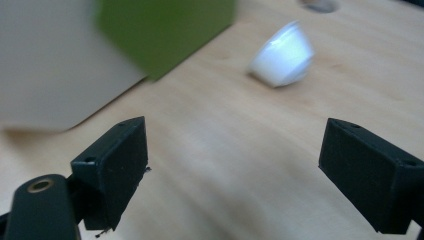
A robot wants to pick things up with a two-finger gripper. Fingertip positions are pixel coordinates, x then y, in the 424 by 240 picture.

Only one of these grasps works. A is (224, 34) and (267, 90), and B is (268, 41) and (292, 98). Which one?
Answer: B

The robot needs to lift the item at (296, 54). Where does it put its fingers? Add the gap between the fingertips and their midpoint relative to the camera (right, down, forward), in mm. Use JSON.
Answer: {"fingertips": [[243, 55], [315, 81]], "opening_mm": 64, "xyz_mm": [56, -43, 183]}

